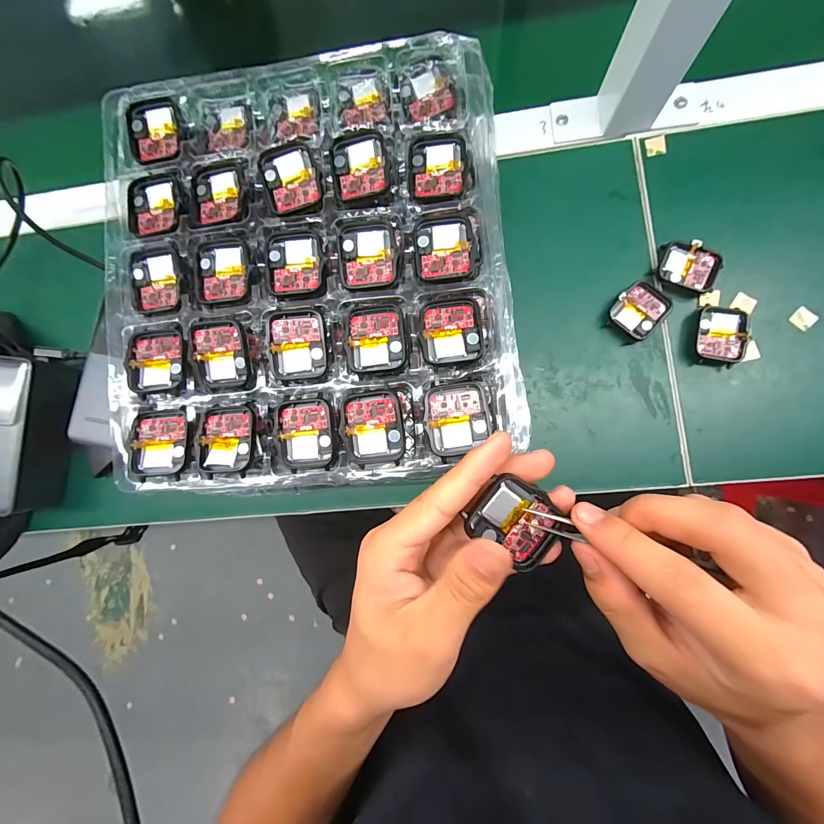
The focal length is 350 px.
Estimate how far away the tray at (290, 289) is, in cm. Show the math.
Edges: (321, 53), (321, 485)
Real size ≈ 30.1 cm
Apparent size = 485 − 53 = 432 px
Depth = focal length × real size / apparent size = 350 × 30.1 / 432 = 24.4 cm
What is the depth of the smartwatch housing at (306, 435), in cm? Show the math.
Edges: (306, 401), (306, 469)
Real size ≈ 4.4 cm
Apparent size = 469 − 401 = 68 px
Depth = focal length × real size / apparent size = 350 × 4.4 / 68 = 22.6 cm
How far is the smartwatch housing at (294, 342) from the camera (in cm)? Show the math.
Edges: (297, 313), (297, 379)
Real size ≈ 4.2 cm
Apparent size = 379 − 313 = 66 px
Depth = focal length × real size / apparent size = 350 × 4.2 / 66 = 22.3 cm
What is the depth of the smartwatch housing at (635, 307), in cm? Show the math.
Edges: (655, 288), (623, 331)
Real size ≈ 4.4 cm
Apparent size = √((655 − 623)² + (331 − 288)²) = 54 px
Depth = focal length × real size / apparent size = 350 × 4.4 / 54 = 28.5 cm
